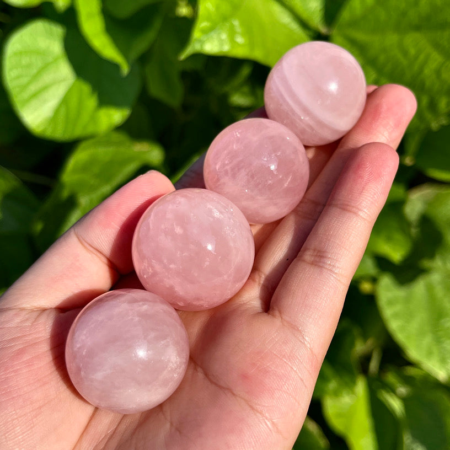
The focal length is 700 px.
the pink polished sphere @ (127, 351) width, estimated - 36 mm
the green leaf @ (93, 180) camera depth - 281 mm
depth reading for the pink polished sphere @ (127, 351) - 202 mm
